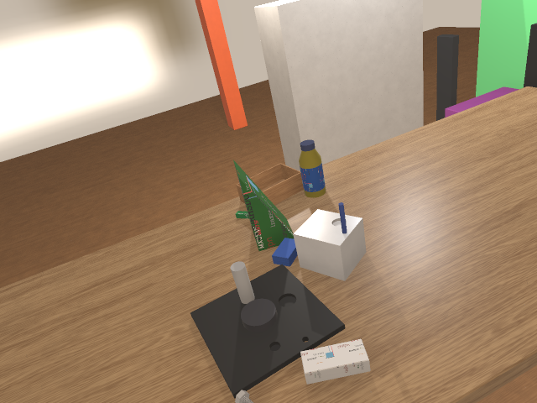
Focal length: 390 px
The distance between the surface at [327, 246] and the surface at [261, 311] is 14.0cm.
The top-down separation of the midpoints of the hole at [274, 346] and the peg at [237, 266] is 10.7cm.
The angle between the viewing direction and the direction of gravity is 61 degrees.
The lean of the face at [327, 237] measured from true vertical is 90 degrees.
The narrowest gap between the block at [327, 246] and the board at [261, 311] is 2.3cm.
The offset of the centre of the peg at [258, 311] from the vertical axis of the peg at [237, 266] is 4.8cm.
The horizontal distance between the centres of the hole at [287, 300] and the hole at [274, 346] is 8.5cm.
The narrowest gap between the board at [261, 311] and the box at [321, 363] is 0.9cm.
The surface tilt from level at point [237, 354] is 0 degrees.
